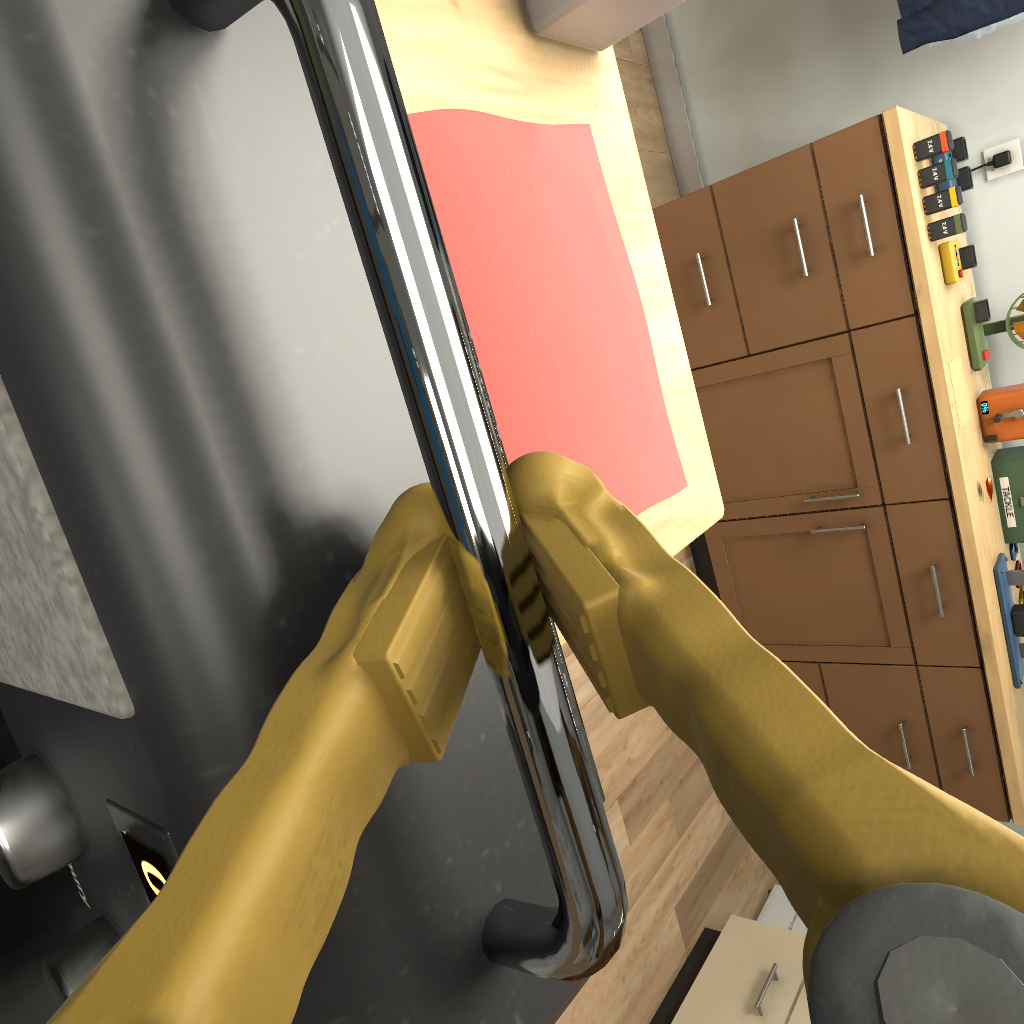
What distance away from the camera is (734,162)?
2447mm

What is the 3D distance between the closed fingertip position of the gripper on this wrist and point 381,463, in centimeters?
2.6

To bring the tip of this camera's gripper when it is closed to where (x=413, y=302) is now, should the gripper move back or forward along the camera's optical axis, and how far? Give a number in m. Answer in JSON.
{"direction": "back", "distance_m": 0.030}

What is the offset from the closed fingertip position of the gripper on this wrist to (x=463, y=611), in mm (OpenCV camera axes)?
(-6, 12, -15)

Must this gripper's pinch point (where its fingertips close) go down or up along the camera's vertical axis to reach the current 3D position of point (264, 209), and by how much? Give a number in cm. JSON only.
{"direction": "up", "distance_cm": 5.5}

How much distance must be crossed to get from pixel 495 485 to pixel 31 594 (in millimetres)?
87

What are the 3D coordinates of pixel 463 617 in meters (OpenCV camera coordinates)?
(-0.008, 0.017, 0.120)

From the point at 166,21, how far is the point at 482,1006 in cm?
18.3

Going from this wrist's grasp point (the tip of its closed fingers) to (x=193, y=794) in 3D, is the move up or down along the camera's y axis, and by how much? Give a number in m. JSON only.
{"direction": "down", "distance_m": 0.042}

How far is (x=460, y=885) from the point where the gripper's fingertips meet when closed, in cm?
6.9

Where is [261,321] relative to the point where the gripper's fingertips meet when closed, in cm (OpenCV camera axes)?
(-4.0, -3.6, -1.1)

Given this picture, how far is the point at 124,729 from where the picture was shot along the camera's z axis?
12.8 centimetres

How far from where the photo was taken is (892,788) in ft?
0.21

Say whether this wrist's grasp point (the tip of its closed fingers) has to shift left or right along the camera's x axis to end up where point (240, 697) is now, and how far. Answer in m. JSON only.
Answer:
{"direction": "left", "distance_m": 0.041}

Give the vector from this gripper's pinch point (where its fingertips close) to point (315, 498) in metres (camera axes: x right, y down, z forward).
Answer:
(-0.032, -0.006, -0.007)

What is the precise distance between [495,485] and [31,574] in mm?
83

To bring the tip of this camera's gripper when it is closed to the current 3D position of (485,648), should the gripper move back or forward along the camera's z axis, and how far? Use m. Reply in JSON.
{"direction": "back", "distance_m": 0.018}

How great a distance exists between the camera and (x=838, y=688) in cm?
214.0

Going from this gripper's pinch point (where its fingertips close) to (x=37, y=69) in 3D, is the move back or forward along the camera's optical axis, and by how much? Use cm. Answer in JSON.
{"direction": "back", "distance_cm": 3.1}

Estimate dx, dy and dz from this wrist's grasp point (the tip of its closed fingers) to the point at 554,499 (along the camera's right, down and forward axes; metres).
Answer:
(0.009, -0.006, -0.020)
